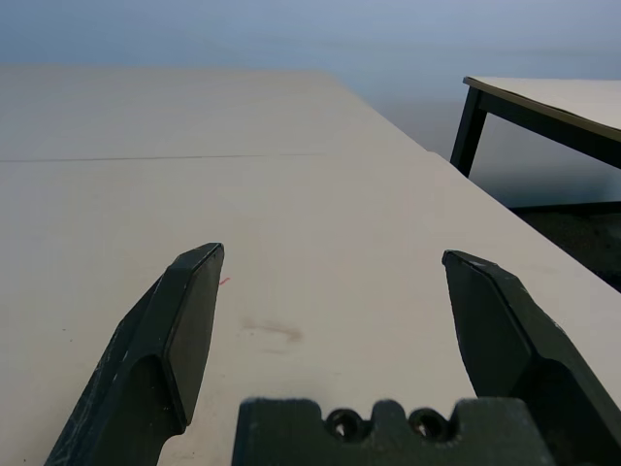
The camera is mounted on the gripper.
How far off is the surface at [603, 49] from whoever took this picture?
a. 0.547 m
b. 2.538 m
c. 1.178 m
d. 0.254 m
c. 1.178 m

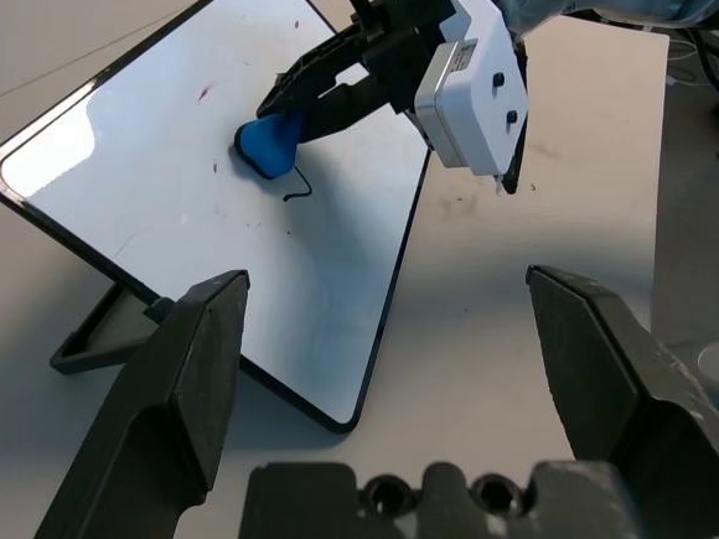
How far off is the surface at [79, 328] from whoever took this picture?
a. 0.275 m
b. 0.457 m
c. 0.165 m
a. 0.275 m

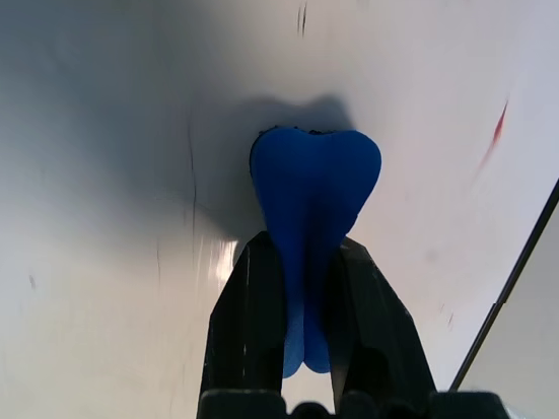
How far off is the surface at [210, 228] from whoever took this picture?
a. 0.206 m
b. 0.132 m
b. 0.132 m

